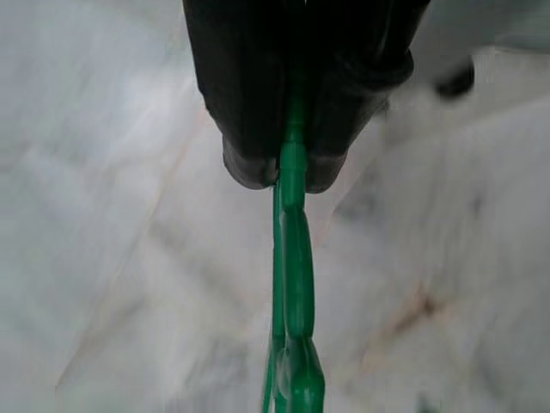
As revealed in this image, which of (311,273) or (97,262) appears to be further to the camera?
(97,262)

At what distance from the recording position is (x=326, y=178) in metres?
0.087

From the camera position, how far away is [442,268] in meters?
0.619

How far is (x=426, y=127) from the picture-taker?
2.000 feet

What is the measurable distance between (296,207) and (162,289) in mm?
579

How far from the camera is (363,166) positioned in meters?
0.604

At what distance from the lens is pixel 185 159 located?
58.9 centimetres

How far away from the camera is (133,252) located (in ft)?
1.932

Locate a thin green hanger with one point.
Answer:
(292, 284)

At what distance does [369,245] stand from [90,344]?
1.702ft

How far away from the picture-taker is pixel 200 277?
0.597 metres

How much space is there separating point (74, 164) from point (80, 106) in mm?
100

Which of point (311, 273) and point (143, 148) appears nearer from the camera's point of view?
point (311, 273)

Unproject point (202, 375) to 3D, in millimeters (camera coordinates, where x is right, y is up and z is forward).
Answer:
(-128, -283, 595)

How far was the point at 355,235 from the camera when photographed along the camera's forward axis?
0.605 m

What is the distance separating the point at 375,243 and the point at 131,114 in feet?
1.569

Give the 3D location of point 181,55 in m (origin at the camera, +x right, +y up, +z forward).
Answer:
(-0.162, 0.272, 0.584)
